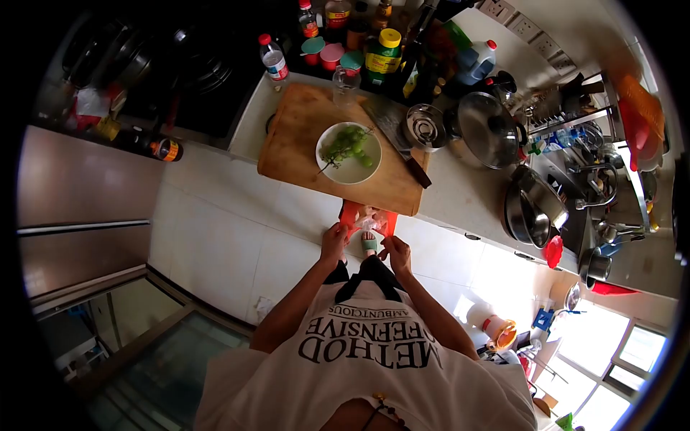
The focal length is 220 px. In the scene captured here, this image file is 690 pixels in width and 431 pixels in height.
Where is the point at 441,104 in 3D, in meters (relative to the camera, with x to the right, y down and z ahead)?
(0.338, -0.406, 0.736)

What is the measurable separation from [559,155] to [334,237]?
1.152 meters

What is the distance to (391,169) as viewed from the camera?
2.026 feet

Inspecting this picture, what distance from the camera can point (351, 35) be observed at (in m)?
0.509

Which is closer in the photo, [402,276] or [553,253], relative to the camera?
[402,276]

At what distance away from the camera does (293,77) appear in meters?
0.615

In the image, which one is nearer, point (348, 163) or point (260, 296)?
point (348, 163)

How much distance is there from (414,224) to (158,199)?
2.195 meters

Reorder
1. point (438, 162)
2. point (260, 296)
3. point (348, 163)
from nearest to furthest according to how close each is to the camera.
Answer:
point (348, 163)
point (438, 162)
point (260, 296)

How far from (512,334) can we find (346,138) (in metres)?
1.935

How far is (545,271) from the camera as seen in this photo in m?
1.621

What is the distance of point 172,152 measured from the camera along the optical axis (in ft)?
3.935

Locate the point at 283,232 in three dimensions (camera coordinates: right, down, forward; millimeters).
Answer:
(-516, 170, 1549)

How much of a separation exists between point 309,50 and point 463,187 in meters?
0.676

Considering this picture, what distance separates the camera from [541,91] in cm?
50.2

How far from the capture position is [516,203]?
54.8 centimetres

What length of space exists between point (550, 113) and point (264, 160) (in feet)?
3.099

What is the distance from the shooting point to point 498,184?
653mm

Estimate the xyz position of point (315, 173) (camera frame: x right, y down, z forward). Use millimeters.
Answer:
(-107, -101, 608)

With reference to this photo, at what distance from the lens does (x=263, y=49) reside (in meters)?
0.444

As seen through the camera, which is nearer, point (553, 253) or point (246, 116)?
point (246, 116)

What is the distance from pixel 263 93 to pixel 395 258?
0.653 m

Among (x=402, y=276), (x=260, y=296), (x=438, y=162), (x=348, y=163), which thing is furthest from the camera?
(x=260, y=296)
